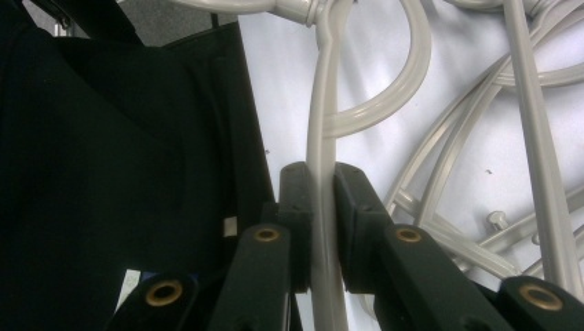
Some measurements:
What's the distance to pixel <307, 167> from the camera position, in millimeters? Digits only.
108
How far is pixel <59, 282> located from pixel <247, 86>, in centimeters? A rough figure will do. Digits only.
21
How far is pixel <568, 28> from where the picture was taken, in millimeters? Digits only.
202
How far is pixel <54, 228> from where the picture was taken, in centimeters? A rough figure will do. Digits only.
22
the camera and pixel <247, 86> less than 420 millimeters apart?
yep
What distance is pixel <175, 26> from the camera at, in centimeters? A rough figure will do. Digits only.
107
